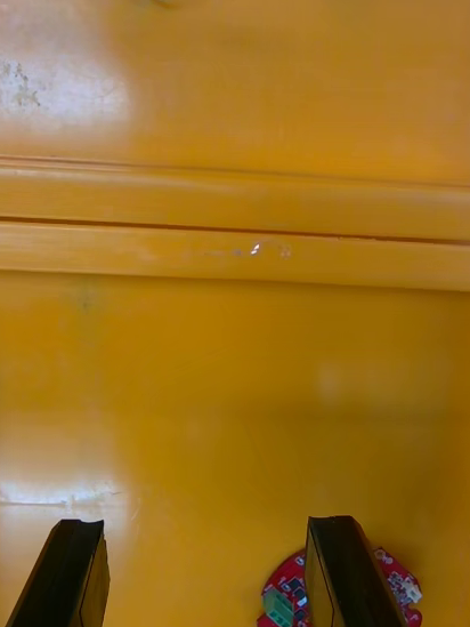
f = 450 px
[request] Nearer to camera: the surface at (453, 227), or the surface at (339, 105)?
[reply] surface at (453, 227)
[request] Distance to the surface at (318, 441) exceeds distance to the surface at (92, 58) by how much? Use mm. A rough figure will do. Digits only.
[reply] 60
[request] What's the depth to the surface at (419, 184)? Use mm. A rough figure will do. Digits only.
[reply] 208
